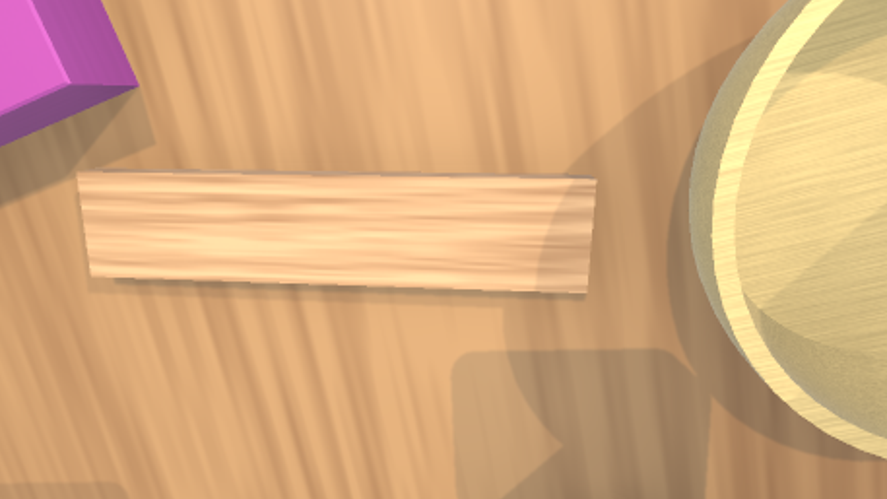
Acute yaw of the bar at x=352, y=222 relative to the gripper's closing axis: 1°
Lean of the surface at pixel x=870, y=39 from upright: 90°
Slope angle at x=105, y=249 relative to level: 0°
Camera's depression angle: 76°
